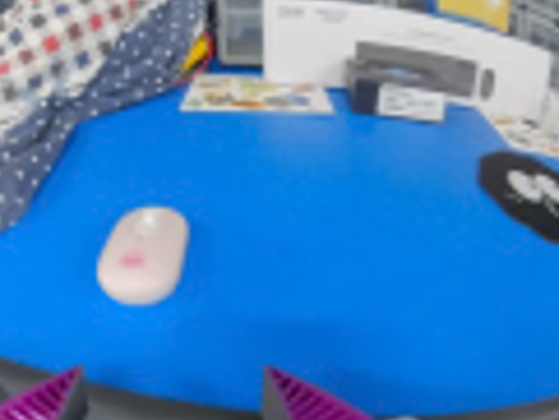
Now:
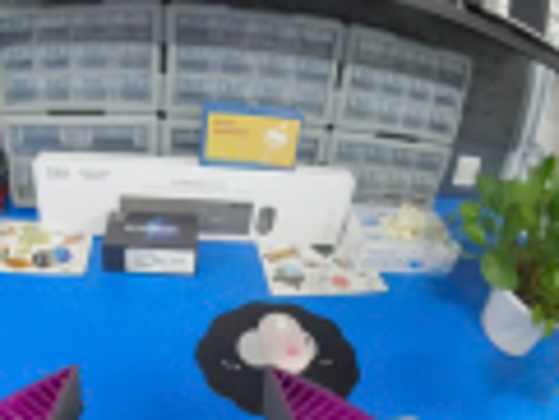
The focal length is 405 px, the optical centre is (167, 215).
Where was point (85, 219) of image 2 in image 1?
[317, 68]
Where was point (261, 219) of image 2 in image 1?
[483, 82]
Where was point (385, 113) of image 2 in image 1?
[558, 4]
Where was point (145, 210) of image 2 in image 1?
[382, 58]
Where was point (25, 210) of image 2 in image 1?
[236, 66]
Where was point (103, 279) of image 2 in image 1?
[352, 121]
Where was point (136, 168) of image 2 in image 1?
[372, 13]
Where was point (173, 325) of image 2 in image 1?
[447, 159]
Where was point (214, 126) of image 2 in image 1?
out of view
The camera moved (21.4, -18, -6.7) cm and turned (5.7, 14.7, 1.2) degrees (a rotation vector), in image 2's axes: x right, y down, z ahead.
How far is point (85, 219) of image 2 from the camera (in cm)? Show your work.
Same point in image 1: (317, 68)
Lens distortion: too large to triangulate
Depth ~ 69.3 cm
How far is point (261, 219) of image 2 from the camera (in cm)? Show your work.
Same point in image 1: (483, 82)
Lens distortion: too large to triangulate
Depth ~ 67.9 cm
